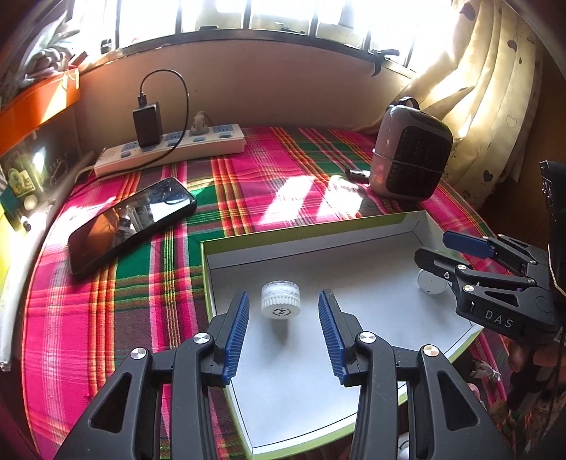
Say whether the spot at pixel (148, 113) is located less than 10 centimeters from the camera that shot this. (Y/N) N
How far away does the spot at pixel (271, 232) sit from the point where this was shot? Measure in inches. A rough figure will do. 7 inches
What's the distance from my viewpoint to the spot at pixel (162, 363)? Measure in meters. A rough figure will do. 0.07 meters
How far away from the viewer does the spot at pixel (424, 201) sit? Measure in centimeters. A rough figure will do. 28 centimeters
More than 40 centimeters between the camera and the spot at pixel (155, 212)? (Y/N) N
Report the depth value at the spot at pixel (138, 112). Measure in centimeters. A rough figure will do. 23 centimeters
